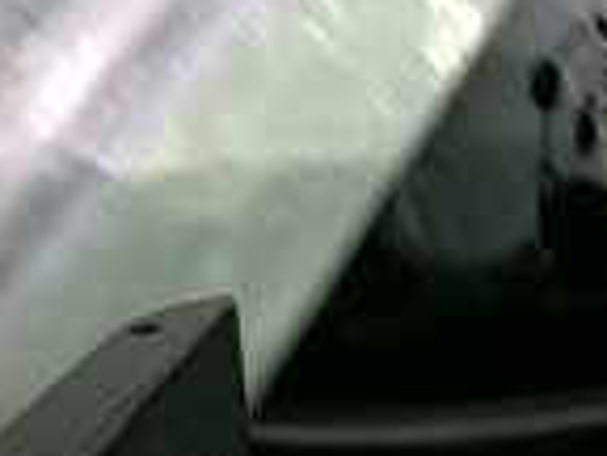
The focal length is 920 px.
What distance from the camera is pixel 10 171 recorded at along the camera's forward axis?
0.433 ft

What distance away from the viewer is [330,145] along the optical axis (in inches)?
5.35

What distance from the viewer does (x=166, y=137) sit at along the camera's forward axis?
131mm

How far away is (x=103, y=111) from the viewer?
13.4 cm

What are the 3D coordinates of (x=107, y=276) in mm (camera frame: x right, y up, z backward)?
(-22, -6, -115)

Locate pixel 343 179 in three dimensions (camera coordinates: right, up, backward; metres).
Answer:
(0.006, 0.007, -0.135)

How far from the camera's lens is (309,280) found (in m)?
0.132

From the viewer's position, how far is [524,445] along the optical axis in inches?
5.03

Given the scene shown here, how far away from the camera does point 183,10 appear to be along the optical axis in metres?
0.139

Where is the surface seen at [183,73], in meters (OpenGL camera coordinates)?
(-0.016, 0.021, -0.135)

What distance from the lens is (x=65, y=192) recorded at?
0.131 m

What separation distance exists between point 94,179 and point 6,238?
0.045 ft

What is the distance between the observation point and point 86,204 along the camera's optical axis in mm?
128
